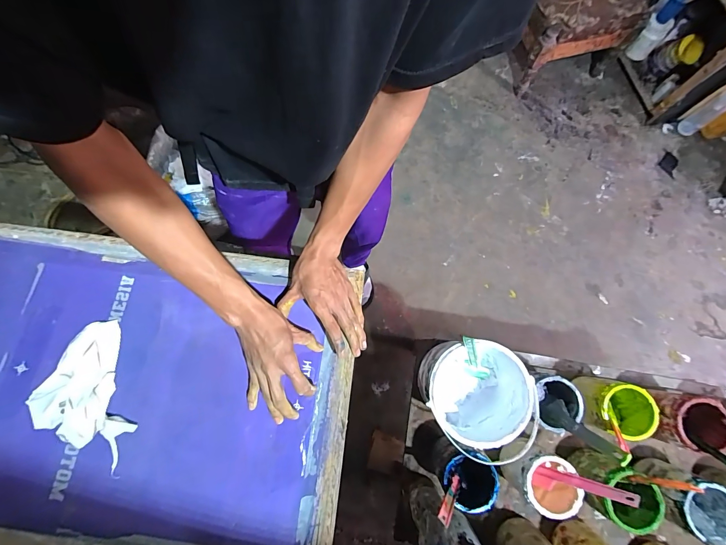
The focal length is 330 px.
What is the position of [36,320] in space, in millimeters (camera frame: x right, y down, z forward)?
(-518, 75, 522)

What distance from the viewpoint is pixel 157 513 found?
45.4 centimetres

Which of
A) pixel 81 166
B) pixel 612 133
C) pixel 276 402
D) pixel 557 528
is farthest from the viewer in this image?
pixel 612 133

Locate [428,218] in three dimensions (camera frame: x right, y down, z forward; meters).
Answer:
(0.285, -0.234, 1.434)

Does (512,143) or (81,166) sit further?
(512,143)

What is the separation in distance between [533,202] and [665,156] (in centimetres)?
86.5

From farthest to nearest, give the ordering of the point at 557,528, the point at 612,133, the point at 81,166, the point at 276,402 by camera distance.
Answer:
the point at 612,133 > the point at 557,528 > the point at 276,402 > the point at 81,166

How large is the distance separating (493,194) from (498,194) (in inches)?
0.82

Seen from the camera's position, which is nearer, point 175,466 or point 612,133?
point 175,466

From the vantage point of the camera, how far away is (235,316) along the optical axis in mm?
436

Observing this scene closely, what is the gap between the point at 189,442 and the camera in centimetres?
47.5

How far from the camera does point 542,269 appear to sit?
1405 millimetres

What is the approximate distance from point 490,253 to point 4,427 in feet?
4.749

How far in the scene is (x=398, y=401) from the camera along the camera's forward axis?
4.156ft

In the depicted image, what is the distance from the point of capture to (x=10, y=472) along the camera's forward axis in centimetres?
46.7

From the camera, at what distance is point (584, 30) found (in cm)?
140.4

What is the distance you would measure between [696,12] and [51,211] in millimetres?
3295

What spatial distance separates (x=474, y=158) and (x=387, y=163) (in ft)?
4.287

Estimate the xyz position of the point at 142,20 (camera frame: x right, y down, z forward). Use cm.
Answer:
(-14.3, -16.3, 21.4)

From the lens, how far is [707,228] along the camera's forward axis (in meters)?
1.517

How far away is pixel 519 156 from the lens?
5.088 feet

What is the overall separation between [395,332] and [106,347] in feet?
3.314
